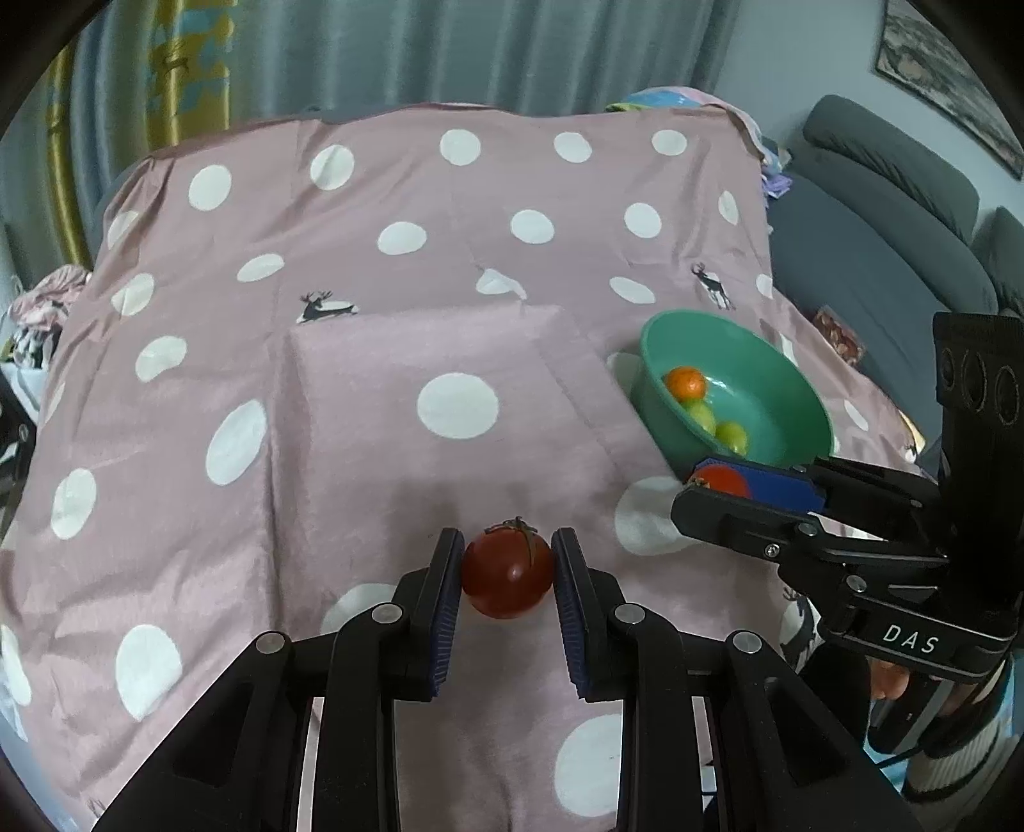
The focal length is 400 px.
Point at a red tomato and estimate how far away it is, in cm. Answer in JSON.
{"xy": [506, 580], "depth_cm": 10.2}
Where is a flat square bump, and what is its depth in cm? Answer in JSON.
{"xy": [436, 378], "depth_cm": 33.7}
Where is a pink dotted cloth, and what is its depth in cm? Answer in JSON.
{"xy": [359, 212], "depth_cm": 47.2}
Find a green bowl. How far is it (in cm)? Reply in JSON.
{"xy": [800, 384], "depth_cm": 31.8}
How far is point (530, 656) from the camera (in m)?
0.190
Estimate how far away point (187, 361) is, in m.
0.296
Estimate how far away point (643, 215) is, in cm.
57.1
